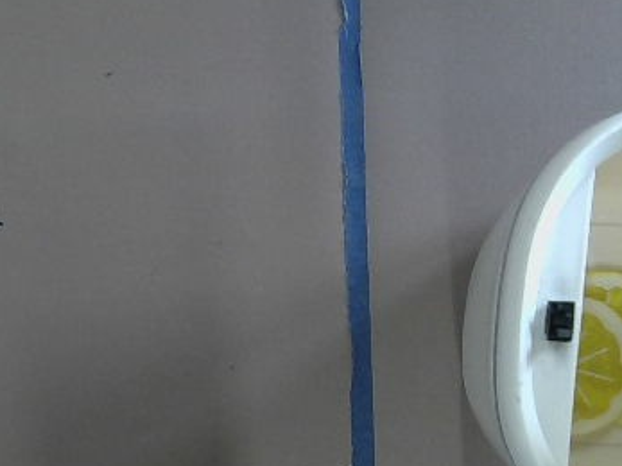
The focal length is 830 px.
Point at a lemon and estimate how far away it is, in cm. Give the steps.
Pixel: (608, 357)
Endpoints: (603, 428), (613, 310)
Span in pixels = √((613 − 603)² + (428 − 310)²) = 118 px
Real span ≈ 5.2 cm
Distance from the camera = focal length × real span / span in pixels = 830 × 5.2 / 118 = 36.6 cm
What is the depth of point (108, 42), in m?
0.378
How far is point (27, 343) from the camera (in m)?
0.385
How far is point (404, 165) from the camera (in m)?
0.373
